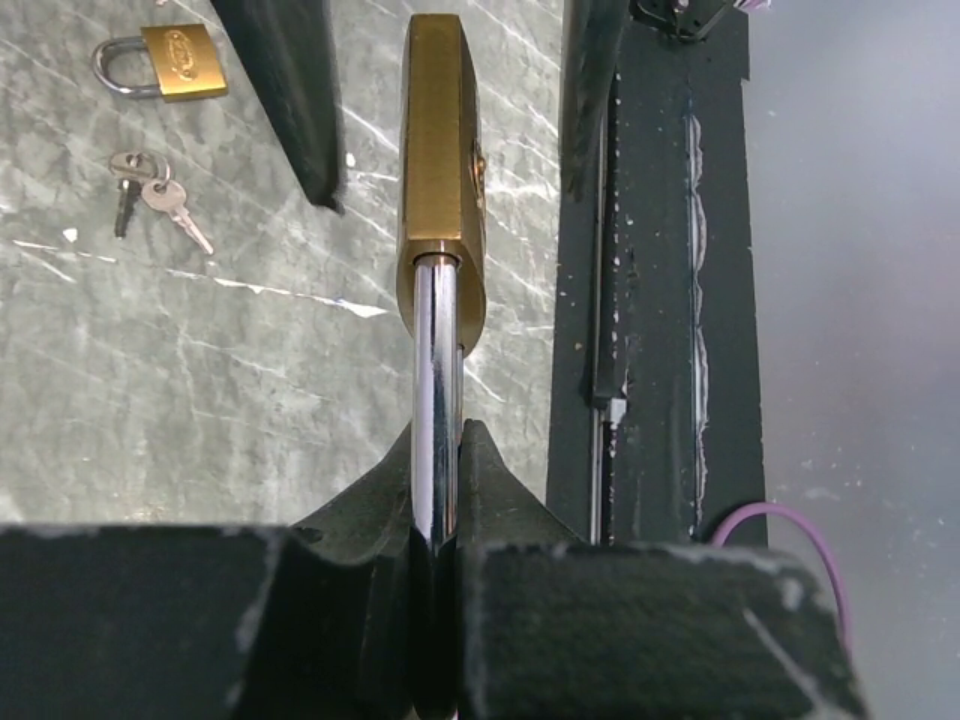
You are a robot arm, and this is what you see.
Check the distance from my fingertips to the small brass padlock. About 0.270 m from the small brass padlock.
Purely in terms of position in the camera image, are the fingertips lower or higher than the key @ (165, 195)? The fingertips are lower in the camera image.
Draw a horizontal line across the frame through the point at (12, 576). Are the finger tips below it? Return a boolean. False.
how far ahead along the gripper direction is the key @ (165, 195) The key @ (165, 195) is 0.165 m ahead.
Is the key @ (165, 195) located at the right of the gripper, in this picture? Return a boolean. false
